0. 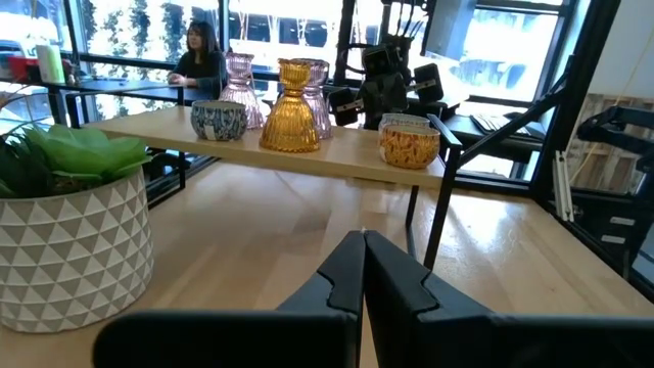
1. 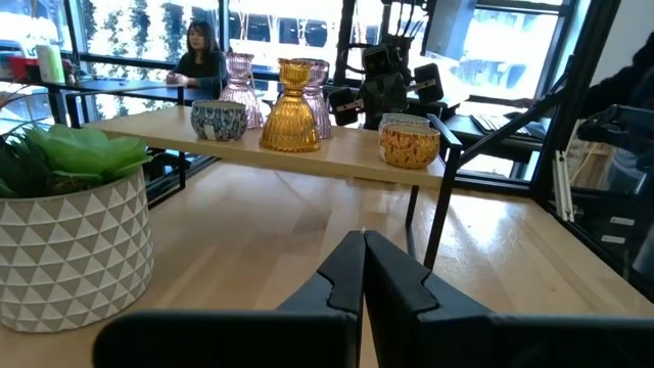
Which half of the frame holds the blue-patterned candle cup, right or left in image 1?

Left

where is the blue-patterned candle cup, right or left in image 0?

Left

